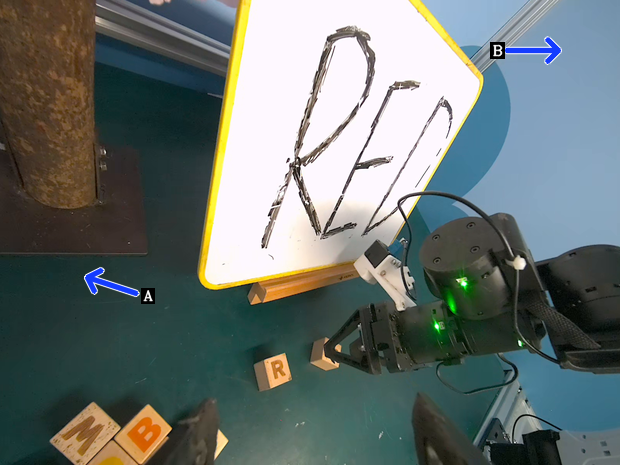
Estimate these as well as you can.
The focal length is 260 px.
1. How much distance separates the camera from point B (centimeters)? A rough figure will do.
60 centimetres
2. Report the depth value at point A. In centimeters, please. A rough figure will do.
25 centimetres
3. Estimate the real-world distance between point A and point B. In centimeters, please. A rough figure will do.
94 centimetres
